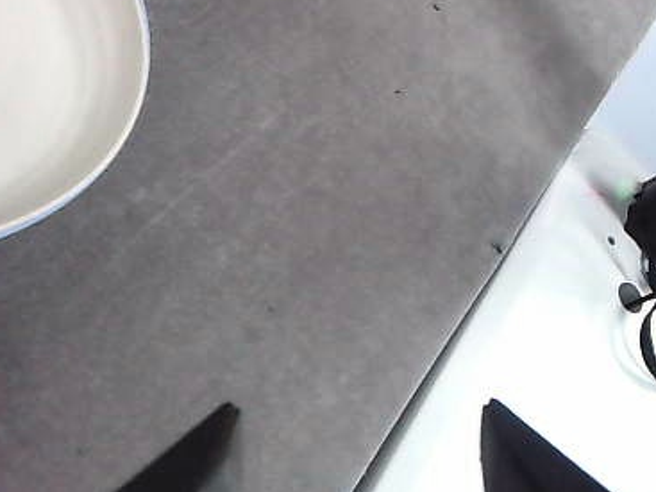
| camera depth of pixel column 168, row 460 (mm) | 102 |
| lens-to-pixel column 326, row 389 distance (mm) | 369 |
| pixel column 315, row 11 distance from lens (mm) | 450 |
